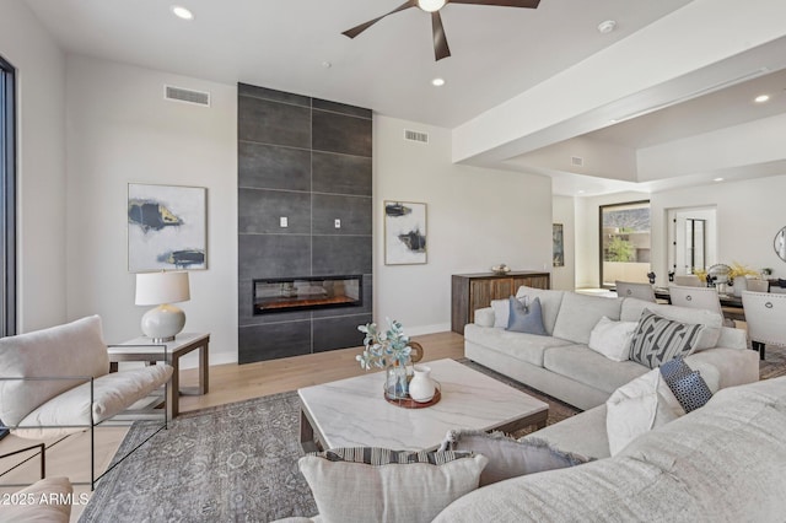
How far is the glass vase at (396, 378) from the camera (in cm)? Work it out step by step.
Endpoints: (398, 360), (393, 400)
Actual span ~ 24.7 cm
Span in pixels = sqrt((398 - 393)**2 + (400 - 360)**2) = 40 px
Focal length ~ 330 px
Depth = focal length * actual span / span in pixels = 330 * 24.7 / 40 = 203.8 cm
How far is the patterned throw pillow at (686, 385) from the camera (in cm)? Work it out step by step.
Endpoints: (670, 359), (701, 407)
Actual span ~ 22.5 cm
Span in pixels = sqrt((701 - 670)**2 + (407 - 359)**2) = 57 px
Depth = focal length * actual span / span in pixels = 330 * 22.5 / 57 = 130.3 cm
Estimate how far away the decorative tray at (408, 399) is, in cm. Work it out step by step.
Endpoints: (391, 404), (439, 384)
Actual span ~ 31.3 cm
Span in pixels = sqrt((439 - 391)**2 + (404 - 384)**2) = 52 px
Depth = focal length * actual span / span in pixels = 330 * 31.3 / 52 = 198.6 cm
